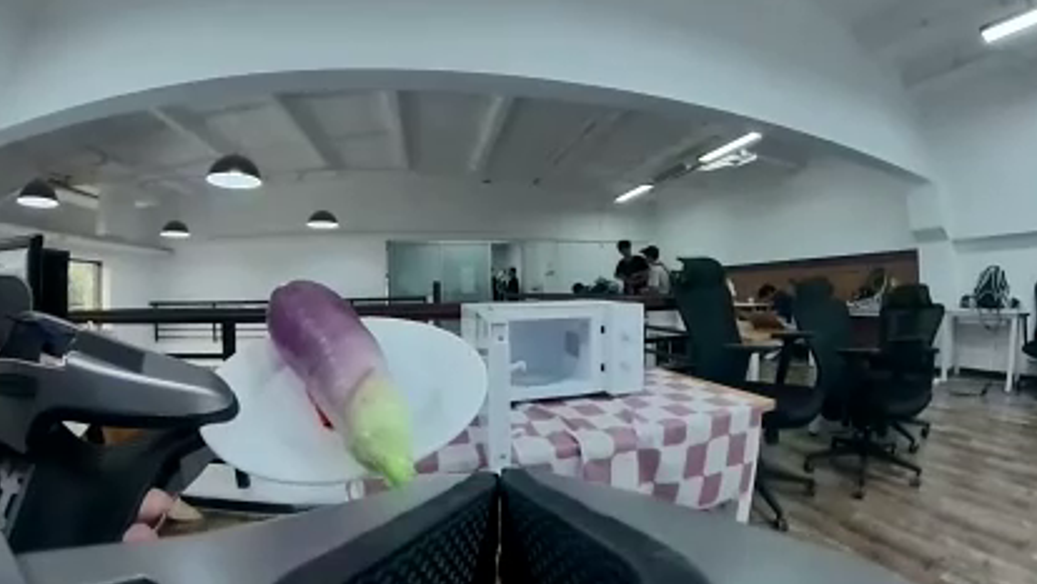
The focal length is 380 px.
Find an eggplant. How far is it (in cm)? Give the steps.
Position in the image: (316, 332)
Edge pixels: (316, 402), (382, 356)
Size in the image = sqrt((382 - 316)^2 + (402 - 356)^2) = 80 px
True size ≈ 3.6 cm
Depth = focal length * true size / size in the image = 380 * 3.6 / 80 = 17.1 cm
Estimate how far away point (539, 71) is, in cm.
186.2
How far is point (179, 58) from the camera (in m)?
1.48
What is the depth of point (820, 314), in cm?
179.9
